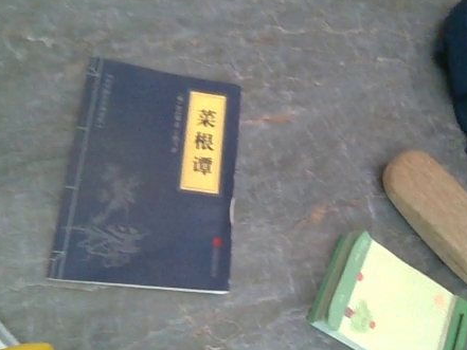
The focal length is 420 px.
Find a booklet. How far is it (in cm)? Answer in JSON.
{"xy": [149, 171], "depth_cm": 33.1}
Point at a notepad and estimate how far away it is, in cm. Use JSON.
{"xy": [393, 310], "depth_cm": 36.5}
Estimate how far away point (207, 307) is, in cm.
32.8
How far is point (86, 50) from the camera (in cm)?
35.2
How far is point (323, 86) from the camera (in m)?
0.430
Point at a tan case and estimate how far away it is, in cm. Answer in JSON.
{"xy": [446, 220], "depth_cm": 39.2}
